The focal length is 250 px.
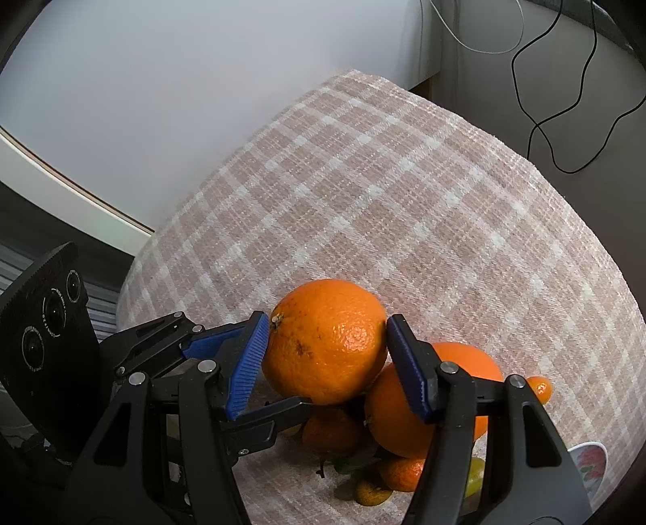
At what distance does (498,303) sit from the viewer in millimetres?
142

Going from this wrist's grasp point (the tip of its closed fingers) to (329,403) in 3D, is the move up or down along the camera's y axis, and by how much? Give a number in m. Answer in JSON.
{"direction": "down", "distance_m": 0.036}

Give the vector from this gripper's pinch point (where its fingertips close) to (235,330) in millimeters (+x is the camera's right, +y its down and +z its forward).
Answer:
(-54, 9, 9)

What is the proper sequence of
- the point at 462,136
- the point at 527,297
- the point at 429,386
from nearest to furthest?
the point at 429,386 → the point at 527,297 → the point at 462,136

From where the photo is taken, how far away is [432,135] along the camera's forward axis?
0.647 ft

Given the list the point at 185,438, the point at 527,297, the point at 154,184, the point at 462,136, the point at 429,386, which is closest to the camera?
the point at 185,438

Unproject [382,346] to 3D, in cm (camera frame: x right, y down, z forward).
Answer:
(2.8, 4.4, 11.2)

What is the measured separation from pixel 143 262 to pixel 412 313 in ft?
0.959

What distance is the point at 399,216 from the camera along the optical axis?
18.2 centimetres

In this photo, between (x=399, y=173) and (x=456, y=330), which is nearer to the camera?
(x=456, y=330)

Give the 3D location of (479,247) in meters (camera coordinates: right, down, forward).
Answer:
(0.114, -0.006, 0.158)

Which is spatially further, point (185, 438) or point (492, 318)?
point (492, 318)

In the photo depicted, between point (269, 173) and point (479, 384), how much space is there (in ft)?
0.763

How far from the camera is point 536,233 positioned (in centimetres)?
14.6

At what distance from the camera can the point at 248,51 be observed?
191 mm

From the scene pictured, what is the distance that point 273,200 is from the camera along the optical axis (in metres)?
0.217

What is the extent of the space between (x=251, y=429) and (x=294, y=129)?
0.263 metres

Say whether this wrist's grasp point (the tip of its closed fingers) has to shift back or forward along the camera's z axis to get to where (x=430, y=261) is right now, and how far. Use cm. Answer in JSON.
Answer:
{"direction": "forward", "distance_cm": 3.6}

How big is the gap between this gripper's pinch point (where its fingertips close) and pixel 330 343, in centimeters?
2.4

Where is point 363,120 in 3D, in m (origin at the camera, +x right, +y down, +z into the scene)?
(0.039, -0.135, 0.223)

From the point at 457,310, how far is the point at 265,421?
0.136 m

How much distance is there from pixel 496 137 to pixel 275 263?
535mm

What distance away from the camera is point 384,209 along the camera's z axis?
0.186 meters

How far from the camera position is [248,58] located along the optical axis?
19.8 centimetres

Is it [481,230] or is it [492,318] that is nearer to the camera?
[492,318]

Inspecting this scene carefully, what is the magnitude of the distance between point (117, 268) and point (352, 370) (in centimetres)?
34.5

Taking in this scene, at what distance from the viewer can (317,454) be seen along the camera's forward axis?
116 millimetres
